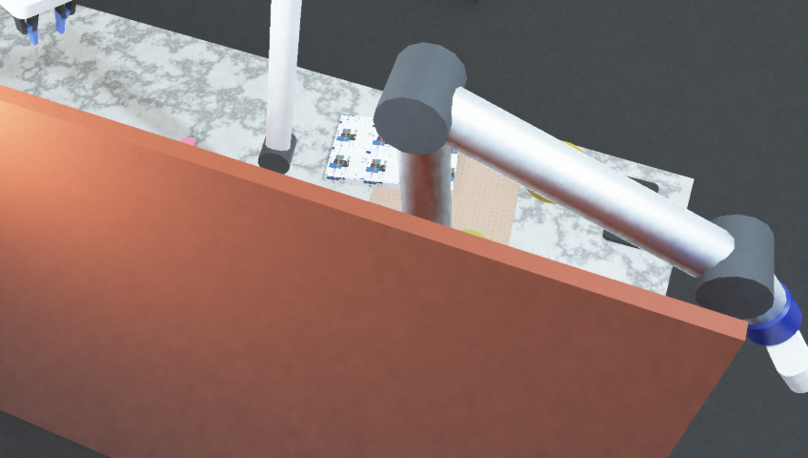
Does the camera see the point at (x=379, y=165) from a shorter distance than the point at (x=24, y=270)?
no

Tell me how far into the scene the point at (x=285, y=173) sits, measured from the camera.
~51.4 in

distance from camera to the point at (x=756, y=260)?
~31.6 in

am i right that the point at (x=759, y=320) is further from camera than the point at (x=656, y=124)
no

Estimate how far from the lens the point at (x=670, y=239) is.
~31.7 in

